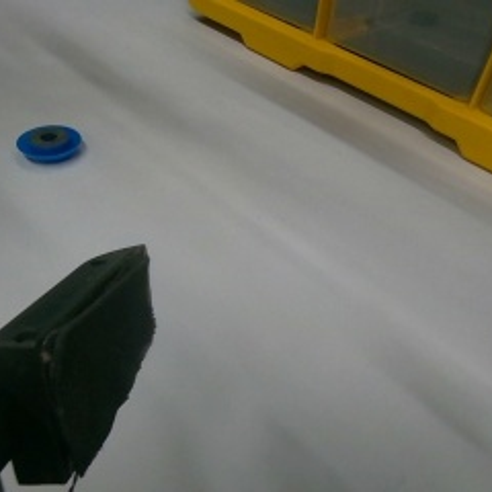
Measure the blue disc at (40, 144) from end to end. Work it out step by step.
Actual size ≈ 2.9 cm
Opposite edges: (17, 144), (80, 144)
Size in pixels = 80 - 17 = 63 px
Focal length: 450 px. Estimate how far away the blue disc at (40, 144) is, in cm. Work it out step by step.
Depth = focal length * actual size / size in pixels = 450 * 2.9 / 63 = 20.7 cm
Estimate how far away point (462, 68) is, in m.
0.257
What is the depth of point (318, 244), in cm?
20.1
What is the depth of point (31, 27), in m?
0.325
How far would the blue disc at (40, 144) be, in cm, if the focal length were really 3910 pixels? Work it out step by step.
Depth = focal length * actual size / size in pixels = 3910 * 2.9 / 63 = 180.0 cm
